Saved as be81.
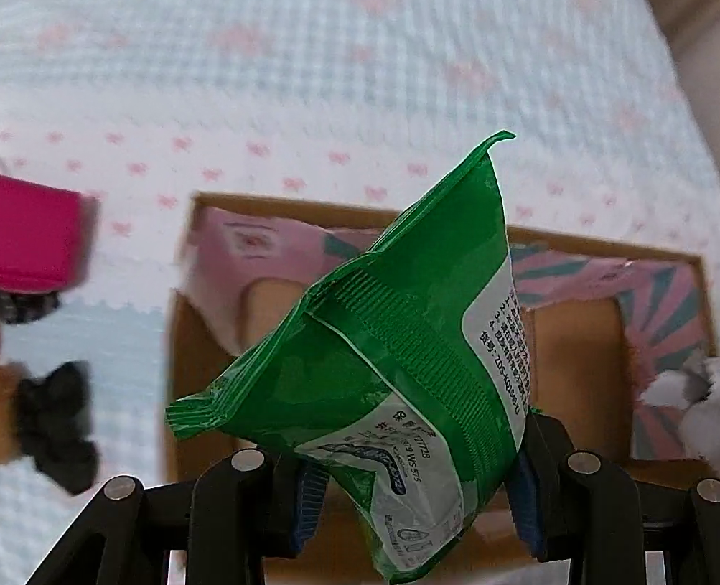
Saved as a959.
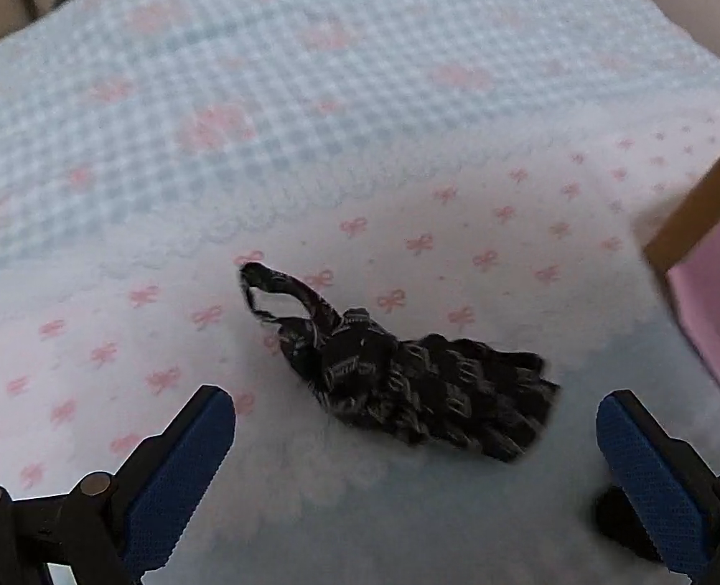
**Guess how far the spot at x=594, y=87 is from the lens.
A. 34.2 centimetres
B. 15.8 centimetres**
A

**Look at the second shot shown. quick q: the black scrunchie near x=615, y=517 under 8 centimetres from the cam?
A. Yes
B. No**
B

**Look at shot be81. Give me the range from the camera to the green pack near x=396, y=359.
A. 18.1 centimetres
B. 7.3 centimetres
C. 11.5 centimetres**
B

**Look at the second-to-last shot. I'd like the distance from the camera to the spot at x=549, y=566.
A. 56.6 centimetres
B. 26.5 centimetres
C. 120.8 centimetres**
B

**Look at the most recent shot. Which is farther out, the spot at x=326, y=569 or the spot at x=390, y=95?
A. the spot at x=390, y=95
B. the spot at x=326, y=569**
A

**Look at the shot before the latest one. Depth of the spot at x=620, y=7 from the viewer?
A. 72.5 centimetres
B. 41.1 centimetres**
B

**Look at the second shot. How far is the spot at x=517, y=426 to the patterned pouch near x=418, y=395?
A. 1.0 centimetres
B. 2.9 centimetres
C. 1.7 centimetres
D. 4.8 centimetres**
D

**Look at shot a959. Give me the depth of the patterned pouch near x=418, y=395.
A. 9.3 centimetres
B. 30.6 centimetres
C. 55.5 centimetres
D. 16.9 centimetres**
D

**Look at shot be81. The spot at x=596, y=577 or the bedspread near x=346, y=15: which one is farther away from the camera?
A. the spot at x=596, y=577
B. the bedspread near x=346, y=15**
B

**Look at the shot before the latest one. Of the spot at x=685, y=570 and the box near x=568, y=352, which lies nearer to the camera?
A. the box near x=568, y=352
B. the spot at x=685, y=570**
B

